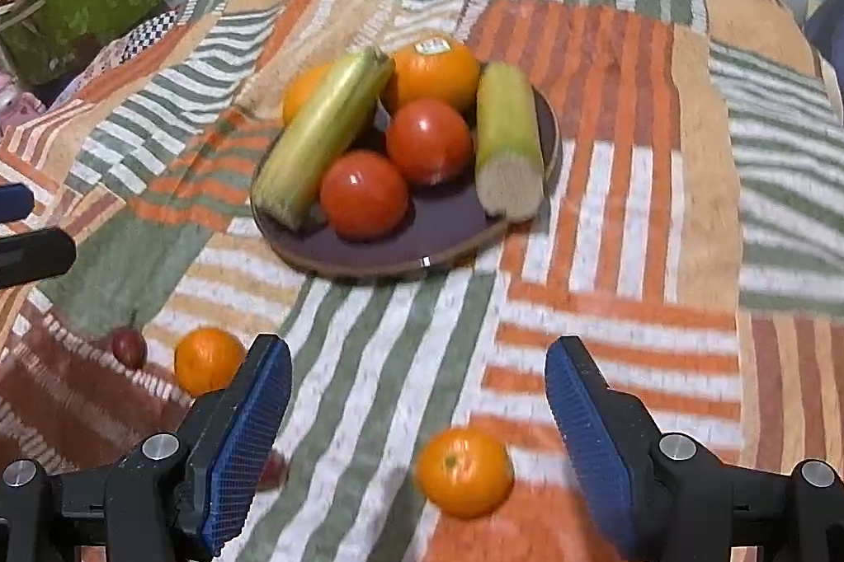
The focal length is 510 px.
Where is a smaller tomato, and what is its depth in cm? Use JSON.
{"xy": [427, 139], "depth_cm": 26.7}
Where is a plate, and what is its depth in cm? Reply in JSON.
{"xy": [445, 225], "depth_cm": 27.0}
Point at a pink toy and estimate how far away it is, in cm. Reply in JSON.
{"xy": [6, 102], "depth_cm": 75.2}
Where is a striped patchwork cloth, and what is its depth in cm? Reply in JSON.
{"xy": [720, 240], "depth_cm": 22.3}
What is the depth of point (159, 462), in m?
0.069
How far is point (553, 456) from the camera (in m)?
0.178
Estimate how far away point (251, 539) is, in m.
0.169
